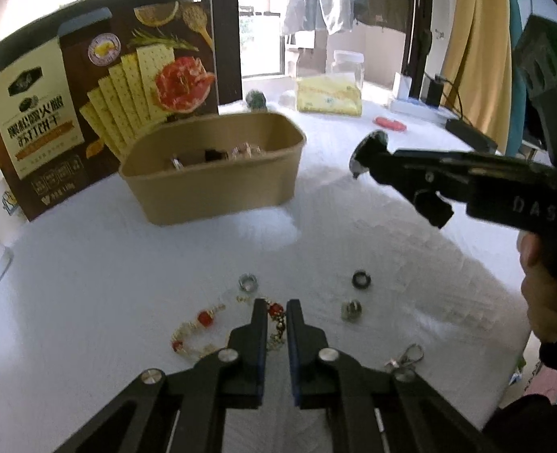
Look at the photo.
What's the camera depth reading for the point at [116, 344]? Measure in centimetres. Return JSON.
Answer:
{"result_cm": 12.5}
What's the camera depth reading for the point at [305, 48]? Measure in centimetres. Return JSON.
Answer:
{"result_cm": 177.4}
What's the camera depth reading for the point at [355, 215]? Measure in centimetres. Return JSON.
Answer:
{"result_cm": 21.7}
